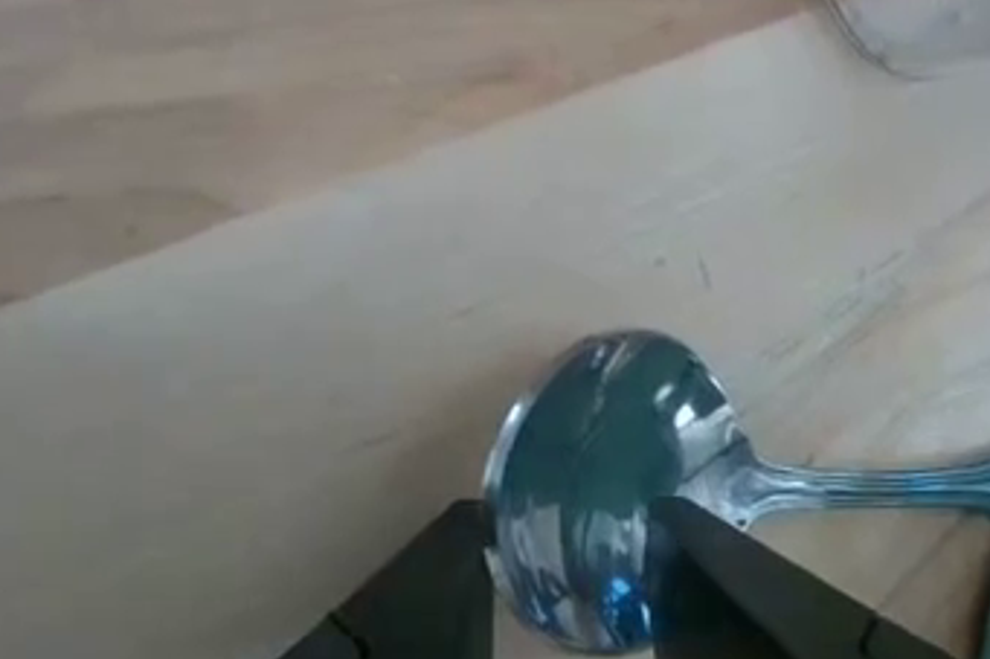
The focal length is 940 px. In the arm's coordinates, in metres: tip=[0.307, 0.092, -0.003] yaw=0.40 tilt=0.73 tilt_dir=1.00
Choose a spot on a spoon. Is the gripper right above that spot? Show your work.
Spoon: at (614, 500)
Where the gripper would land: (561, 538)
Offset right in the picture ~ 0.007 m
Offset up in the picture ~ 0.004 m
Picture right, in the arm's axes = (cos(yaw), sin(yaw)) = (cos(0.40), sin(0.40)) = (0.921, 0.389)
Picture up, in the arm's axes = (-sin(yaw), cos(yaw)) = (-0.389, 0.921)
Move = offset right * picture right + offset up * picture up = 0.007 * (0.921, 0.389) + 0.004 * (-0.389, 0.921) = (0.005, 0.006) m
Target = tip + move = (0.307, 0.092) + (0.005, 0.006) = (0.312, 0.098) m
Length of the move = sqrt(0.005**2 + 0.006**2) = 0.008 m
Lined up (within 0.02 m)? 0.008 < 0.02, so yes
